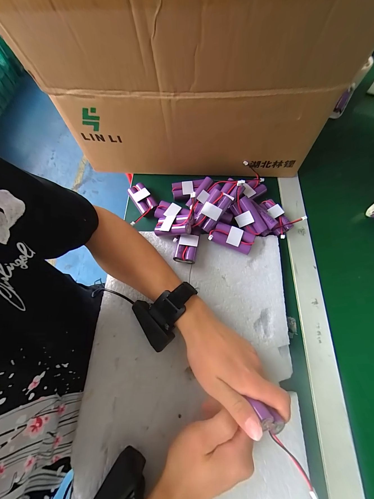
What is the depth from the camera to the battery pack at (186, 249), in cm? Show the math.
Edges: (188, 234), (183, 262)
Real size across the view ≈ 4.8 cm
Apparent size = √((188 - 183)² + (262 - 234)²) = 28 px
Focal length ≈ 200 px
Distance from the camera = focal length · real size / apparent size = 200 · 4.8 / 28 = 34.3 cm
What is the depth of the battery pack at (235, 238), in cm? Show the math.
Edges: (210, 231), (251, 247)
Real size across the view ≈ 7.2 cm
Apparent size = √((251 - 210)² + (247 - 231)²) = 44 px
Distance from the camera = focal length · real size / apparent size = 200 · 7.2 / 44 = 32.7 cm
